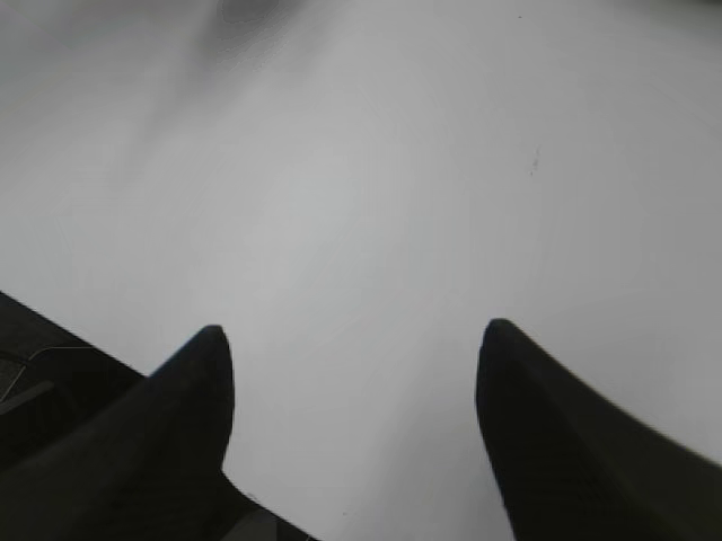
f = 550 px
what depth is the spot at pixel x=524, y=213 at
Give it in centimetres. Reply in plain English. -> It's roughly 30.9 cm from the lens.
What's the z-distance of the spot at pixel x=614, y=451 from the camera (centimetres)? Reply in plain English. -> I'd say 7.3 cm.
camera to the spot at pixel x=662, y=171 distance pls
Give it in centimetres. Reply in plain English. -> Depth: 31.4 cm.
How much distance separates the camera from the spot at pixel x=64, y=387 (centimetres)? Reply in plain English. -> Somewhere near 75.7 cm.
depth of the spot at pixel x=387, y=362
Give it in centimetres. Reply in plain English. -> The spot at pixel x=387, y=362 sits about 28.9 cm away.
